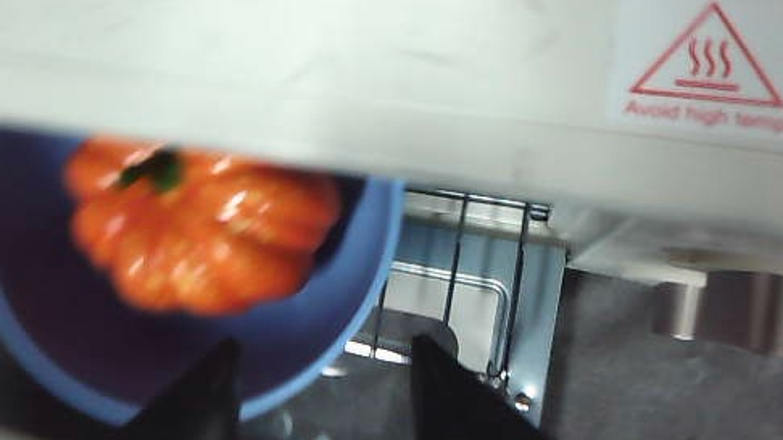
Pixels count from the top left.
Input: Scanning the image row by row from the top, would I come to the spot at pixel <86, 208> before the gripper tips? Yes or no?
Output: Yes
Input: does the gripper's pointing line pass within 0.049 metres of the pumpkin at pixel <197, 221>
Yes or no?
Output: Yes
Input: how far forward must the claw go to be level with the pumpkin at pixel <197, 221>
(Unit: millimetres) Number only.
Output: 81
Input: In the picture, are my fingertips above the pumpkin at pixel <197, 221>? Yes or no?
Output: No
